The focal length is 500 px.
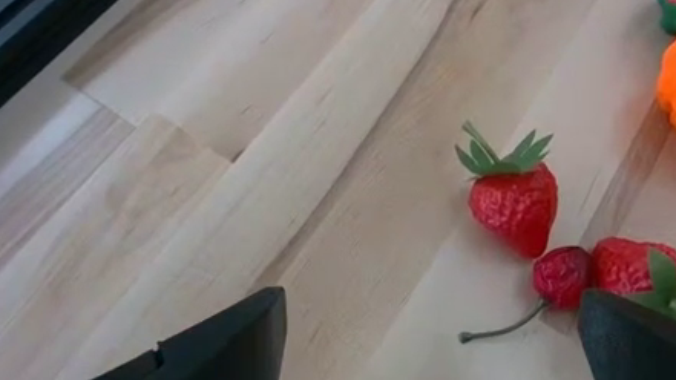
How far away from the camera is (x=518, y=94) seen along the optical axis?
212mm

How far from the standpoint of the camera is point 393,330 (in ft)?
0.57

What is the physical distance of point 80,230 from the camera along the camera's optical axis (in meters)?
0.20

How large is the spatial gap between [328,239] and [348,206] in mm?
16

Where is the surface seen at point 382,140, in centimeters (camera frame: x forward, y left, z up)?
(20.7, -1.9, 2.0)

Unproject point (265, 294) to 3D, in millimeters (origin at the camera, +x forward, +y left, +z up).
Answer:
(101, 14, -21)

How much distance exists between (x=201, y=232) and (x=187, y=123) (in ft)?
0.16

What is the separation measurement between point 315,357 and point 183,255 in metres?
0.06

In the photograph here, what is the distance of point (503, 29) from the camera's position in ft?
0.74

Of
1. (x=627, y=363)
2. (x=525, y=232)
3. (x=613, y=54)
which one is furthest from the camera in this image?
(x=613, y=54)

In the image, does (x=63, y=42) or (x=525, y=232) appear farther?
(x=63, y=42)

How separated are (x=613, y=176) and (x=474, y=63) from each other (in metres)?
0.08

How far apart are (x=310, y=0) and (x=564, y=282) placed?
16.8 centimetres

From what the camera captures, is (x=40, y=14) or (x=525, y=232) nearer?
(x=525, y=232)

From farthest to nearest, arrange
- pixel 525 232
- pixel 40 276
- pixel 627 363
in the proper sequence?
pixel 40 276 > pixel 525 232 > pixel 627 363

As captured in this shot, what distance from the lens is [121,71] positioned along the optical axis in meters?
0.23

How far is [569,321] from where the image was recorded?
0.17 meters

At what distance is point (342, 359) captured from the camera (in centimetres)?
17.2

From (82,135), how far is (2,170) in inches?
1.28

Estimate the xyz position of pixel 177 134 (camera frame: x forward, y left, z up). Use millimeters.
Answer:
(214, 65, 23)

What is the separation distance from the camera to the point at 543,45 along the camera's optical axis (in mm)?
221

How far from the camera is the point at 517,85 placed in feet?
0.70

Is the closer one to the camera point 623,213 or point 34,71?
point 623,213
